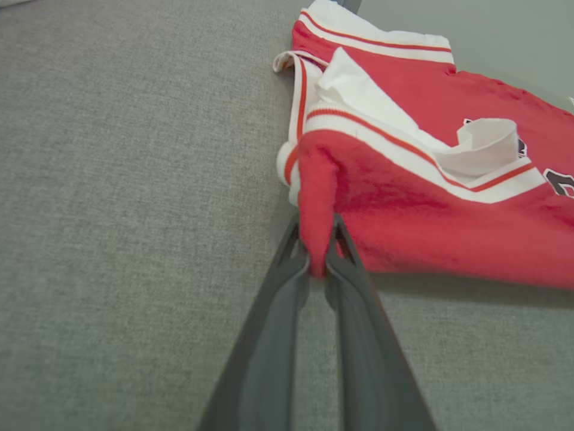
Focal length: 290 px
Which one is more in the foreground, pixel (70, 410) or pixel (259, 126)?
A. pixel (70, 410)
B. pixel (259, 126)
A
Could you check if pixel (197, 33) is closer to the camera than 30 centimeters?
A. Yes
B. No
A
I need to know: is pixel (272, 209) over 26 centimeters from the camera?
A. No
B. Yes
A
